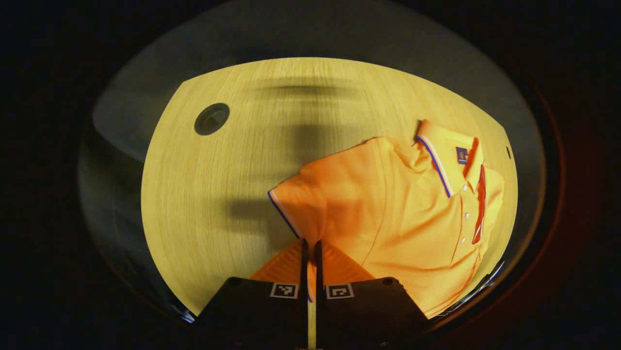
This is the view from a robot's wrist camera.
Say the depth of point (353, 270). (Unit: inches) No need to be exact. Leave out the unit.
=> 3
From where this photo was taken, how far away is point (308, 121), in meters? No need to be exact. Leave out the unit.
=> 0.16
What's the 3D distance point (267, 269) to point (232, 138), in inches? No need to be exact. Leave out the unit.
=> 6
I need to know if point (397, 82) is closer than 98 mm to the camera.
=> no
